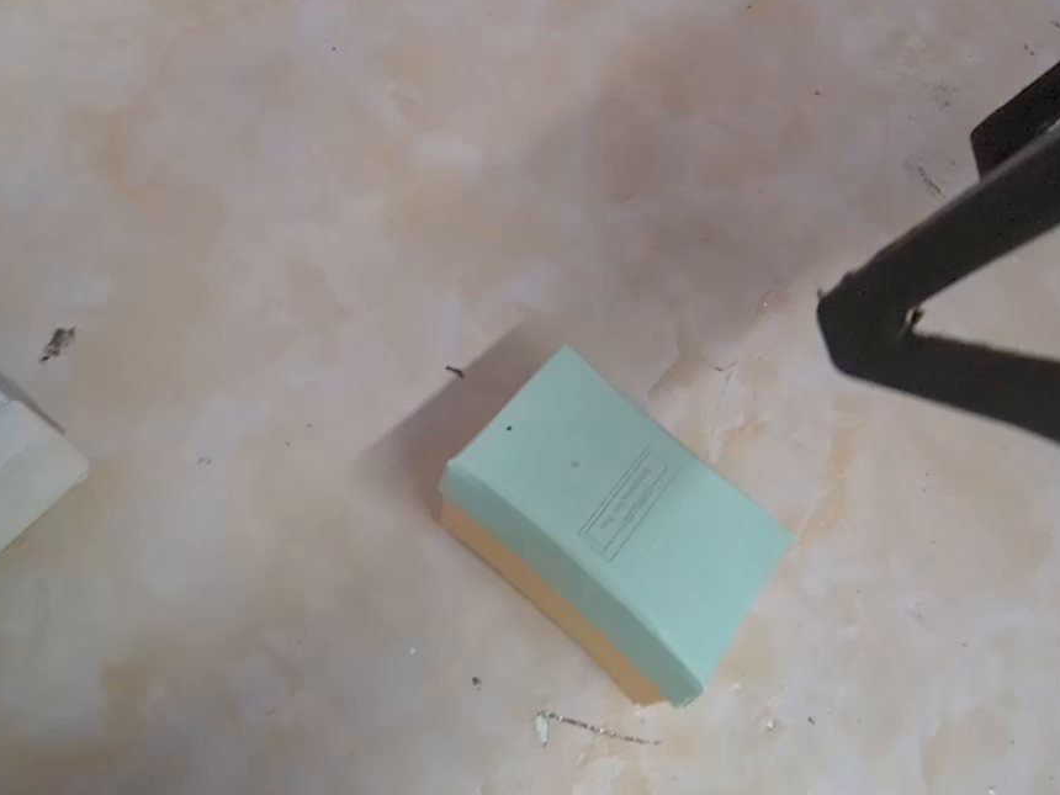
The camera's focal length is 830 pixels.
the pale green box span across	55 mm
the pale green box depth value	207 mm
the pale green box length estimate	77 mm
